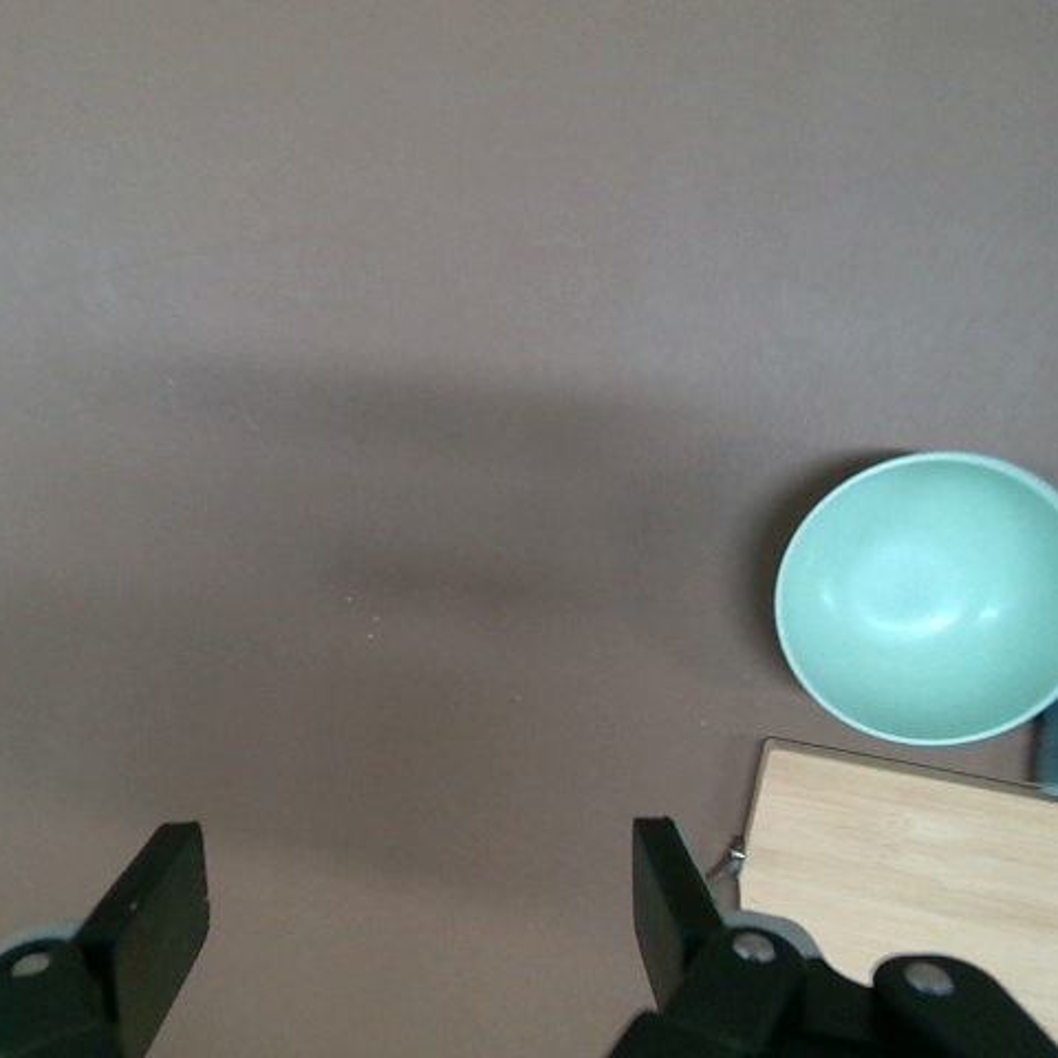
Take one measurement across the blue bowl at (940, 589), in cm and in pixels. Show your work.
Actual size ≈ 13.3 cm
Edge pixels: (940, 452), (940, 743)
Size in the image = 743 − 452 = 291 px
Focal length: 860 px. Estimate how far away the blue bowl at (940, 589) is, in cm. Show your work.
Depth = focal length × actual size ÷ size in the image = 860 × 13.3 ÷ 291 = 39.3 cm
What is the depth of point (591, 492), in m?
0.453
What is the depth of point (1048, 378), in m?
0.396
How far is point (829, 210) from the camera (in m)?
0.404
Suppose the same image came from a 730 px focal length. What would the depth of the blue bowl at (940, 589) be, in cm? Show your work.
Depth = focal length × actual size ÷ size in the image = 730 × 13.3 ÷ 291 = 33.4 cm
